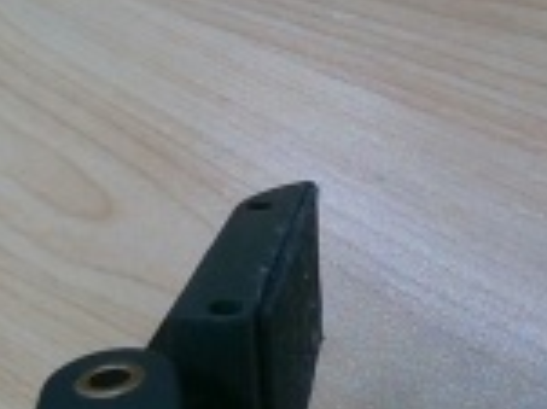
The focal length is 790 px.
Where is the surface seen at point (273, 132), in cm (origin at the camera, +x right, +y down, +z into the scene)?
(0.1, -1.4, 15.3)

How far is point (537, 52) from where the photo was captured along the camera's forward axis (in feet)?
0.49

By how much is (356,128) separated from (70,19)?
7.3cm

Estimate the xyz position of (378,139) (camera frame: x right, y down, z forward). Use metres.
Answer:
(0.020, -0.012, 0.147)

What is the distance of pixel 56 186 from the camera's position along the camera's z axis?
0.16 m

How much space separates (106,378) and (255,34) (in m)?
0.11

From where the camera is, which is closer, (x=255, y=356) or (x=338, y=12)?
(x=255, y=356)

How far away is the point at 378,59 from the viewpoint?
159mm

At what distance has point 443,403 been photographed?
0.374 ft

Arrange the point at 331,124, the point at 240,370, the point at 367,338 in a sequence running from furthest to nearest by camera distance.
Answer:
the point at 331,124
the point at 367,338
the point at 240,370

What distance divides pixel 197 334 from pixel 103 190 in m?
0.08

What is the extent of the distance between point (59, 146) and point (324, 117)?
0.05 meters

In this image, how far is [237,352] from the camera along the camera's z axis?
0.07 metres

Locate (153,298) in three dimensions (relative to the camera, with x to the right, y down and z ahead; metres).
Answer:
(-0.019, 0.016, 0.136)

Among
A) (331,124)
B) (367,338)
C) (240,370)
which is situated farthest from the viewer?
(331,124)

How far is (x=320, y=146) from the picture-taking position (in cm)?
14.8

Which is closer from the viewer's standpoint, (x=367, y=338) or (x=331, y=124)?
(x=367, y=338)

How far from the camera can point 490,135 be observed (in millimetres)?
141

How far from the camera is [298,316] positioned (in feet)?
0.29

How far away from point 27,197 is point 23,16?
53mm

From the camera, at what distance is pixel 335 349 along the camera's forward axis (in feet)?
0.41

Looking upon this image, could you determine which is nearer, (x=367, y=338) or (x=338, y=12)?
(x=367, y=338)
